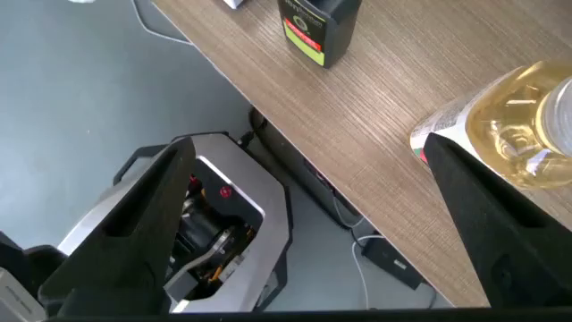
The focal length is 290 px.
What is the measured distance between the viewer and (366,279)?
100.7 cm

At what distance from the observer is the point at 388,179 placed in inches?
11.48

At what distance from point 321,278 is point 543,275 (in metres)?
1.04

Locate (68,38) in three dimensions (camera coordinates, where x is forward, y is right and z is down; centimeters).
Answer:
(116.3, -87.5, -49.4)

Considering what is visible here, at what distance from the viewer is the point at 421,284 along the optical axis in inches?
38.97

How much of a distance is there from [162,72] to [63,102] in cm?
41.6

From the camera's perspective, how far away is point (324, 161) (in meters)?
0.30

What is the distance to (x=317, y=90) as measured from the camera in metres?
0.31

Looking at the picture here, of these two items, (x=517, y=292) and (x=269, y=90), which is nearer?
(x=517, y=292)

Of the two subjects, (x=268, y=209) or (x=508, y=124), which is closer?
(x=508, y=124)

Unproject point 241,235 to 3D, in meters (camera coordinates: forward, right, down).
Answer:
(0.858, -0.130, 0.218)

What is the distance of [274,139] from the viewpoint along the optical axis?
3.474 ft

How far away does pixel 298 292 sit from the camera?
1.04 metres

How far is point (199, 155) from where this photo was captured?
0.84 m

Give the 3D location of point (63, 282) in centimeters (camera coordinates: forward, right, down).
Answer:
(6.4, -5.0, 2.7)

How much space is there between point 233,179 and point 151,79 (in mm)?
604

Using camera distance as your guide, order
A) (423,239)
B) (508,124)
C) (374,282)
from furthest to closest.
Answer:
(374,282) > (423,239) > (508,124)

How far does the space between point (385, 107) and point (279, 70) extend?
0.12 metres

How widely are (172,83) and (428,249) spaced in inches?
42.59

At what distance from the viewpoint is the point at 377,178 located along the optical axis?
293mm

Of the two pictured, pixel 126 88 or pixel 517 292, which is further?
pixel 126 88

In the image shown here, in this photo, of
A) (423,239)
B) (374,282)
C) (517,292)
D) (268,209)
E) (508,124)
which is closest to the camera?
(517,292)

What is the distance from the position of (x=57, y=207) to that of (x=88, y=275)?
1.37 meters
